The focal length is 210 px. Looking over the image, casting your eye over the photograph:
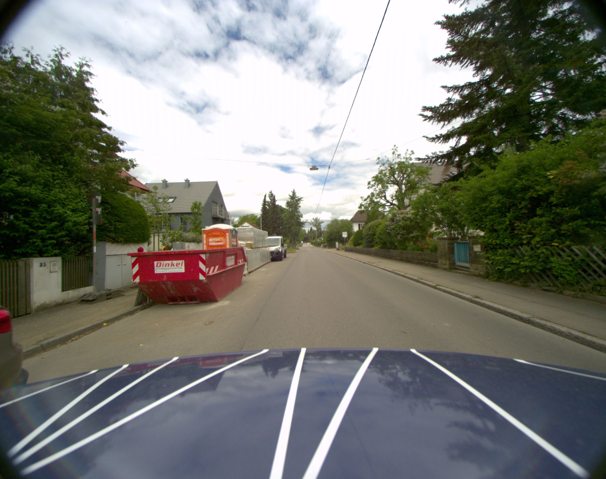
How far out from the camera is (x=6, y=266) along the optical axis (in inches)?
187

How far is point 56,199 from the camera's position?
200 inches

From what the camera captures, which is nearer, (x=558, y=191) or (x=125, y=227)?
(x=558, y=191)

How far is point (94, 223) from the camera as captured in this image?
5.46 m

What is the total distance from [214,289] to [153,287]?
1.31 metres

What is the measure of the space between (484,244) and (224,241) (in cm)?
897

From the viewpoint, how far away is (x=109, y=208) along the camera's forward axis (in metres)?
6.52

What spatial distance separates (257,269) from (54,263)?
823cm

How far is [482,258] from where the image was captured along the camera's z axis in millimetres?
6855

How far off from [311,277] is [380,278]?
9.67 feet

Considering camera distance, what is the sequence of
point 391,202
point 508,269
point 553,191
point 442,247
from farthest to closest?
point 391,202, point 442,247, point 508,269, point 553,191

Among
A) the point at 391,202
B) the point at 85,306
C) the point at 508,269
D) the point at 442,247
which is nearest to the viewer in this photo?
the point at 85,306

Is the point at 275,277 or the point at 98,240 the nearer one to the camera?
the point at 98,240

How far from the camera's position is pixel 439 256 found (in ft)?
30.7

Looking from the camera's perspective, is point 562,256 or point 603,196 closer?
point 603,196

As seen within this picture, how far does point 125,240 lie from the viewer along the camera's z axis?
693 cm

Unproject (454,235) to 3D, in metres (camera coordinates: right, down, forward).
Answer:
(7.41, -0.33, 10.48)

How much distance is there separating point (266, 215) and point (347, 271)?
46228 mm

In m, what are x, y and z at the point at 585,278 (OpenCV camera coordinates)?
(6.39, 0.82, 4.83)

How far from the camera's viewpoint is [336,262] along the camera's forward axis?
51.8ft

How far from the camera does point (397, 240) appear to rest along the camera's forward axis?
1415cm

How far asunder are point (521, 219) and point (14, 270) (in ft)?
39.7

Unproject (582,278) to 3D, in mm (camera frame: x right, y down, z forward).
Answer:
(6005, 795, 4593)
